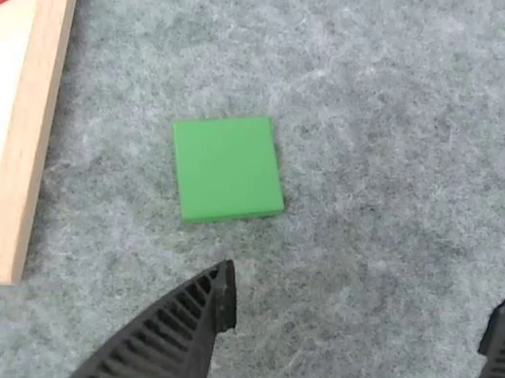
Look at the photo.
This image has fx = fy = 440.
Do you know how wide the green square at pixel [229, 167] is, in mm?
Just about 37 millimeters.
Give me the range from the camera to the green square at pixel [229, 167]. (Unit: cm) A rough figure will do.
16 centimeters or so.
